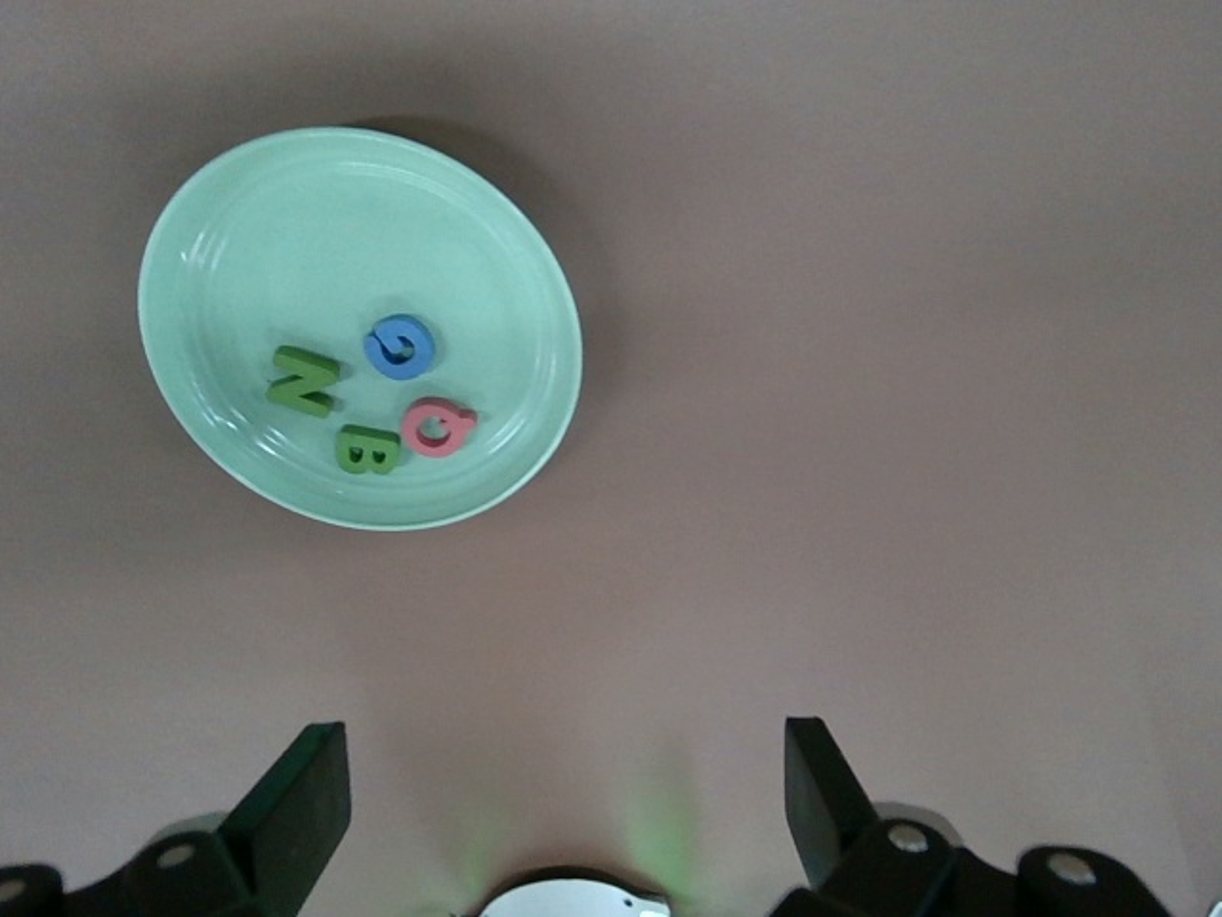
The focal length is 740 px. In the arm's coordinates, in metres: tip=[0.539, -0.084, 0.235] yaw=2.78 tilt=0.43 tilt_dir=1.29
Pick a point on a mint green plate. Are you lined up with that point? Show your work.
Mint green plate: pixel (312, 234)
Going straight down, the gripper lands at: (569, 353)
Error right in the picture ≈ -0.114 m
Error up in the picture ≈ 0.053 m
Picture right, in the arm's axes = (cos(yaw), sin(yaw)) = (cos(2.78), sin(2.78)) = (-0.935, 0.354)
Picture up, in the arm's axes = (-sin(yaw), cos(yaw)) = (-0.354, -0.935)
Move = error right × picture right + error up × picture up = -0.114 × (-0.935, 0.354) + 0.053 × (-0.354, -0.935) = (0.088, -0.090) m
Goal = tip + move = (0.539, -0.084) + (0.088, -0.090) = (0.627, -0.174) m
Length of the move = √(0.088² + (-0.090)²) = 0.126 m
Lined up (within 0.02 m)? 0.126 ≥ 0.02, so no
